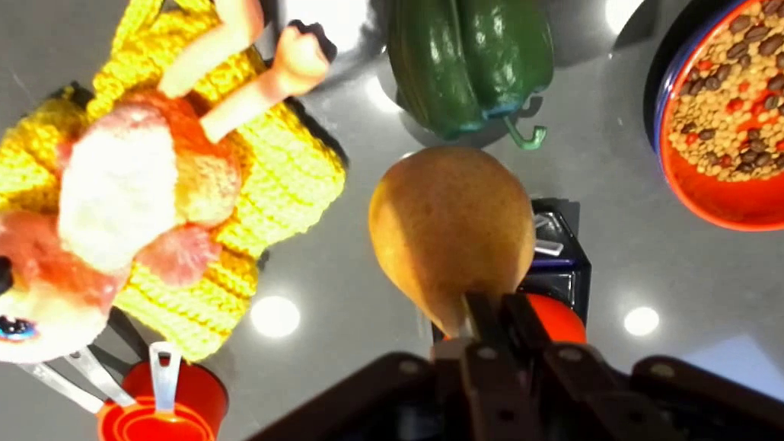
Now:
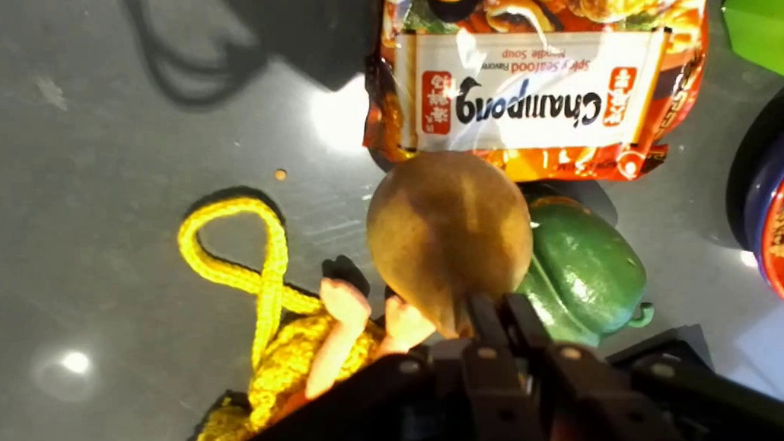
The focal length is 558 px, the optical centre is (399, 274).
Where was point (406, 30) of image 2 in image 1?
out of view
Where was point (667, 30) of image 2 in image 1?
out of view
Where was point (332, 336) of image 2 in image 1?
[207, 36]
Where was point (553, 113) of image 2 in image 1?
out of view
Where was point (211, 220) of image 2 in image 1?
out of view
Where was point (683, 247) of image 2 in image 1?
[594, 106]
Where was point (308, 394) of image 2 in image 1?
[160, 83]
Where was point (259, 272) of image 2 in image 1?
out of view
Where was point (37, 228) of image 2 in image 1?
out of view
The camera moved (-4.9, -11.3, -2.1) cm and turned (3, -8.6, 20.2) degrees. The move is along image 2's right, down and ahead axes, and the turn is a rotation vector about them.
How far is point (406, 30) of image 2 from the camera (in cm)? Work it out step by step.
Same point in image 1: out of view, so can't triangulate
Estimated depth ≈ 25.5 cm
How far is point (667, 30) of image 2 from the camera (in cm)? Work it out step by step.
Same point in image 1: out of view, so can't triangulate
Estimated depth ≈ 26.2 cm
